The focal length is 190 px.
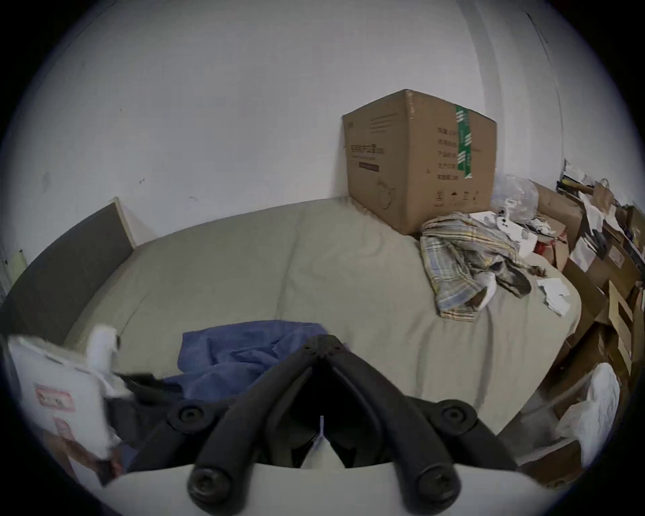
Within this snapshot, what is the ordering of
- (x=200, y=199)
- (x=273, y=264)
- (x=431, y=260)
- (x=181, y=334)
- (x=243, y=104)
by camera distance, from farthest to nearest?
(x=200, y=199), (x=243, y=104), (x=273, y=264), (x=431, y=260), (x=181, y=334)

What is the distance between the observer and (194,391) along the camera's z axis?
0.19 metres

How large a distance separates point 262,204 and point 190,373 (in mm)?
971

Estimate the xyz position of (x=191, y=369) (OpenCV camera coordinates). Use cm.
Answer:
(-22.2, 18.8, 23.9)

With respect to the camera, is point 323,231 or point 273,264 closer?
point 273,264

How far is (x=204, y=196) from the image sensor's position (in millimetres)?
925

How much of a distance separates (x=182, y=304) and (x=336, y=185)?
996mm

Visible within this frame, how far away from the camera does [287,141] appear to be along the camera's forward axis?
0.90 meters

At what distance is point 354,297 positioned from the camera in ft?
1.31

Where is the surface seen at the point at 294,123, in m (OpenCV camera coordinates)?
(-0.150, -0.727, 0.856)

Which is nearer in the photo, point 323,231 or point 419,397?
point 419,397

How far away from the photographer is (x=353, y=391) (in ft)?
0.20

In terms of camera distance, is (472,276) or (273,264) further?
(273,264)

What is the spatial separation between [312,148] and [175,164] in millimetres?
799

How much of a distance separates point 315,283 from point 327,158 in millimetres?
844

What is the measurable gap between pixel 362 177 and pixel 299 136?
16.59 inches

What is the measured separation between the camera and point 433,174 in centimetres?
53.3

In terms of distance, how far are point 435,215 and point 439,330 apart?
18.56 inches

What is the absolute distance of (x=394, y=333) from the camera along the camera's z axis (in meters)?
0.31

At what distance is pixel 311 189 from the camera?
1.07 meters

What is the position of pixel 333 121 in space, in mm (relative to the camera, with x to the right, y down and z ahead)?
(64, -769, 894)

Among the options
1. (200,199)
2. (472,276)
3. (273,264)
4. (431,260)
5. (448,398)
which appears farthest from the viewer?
(200,199)

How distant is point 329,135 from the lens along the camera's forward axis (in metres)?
0.93
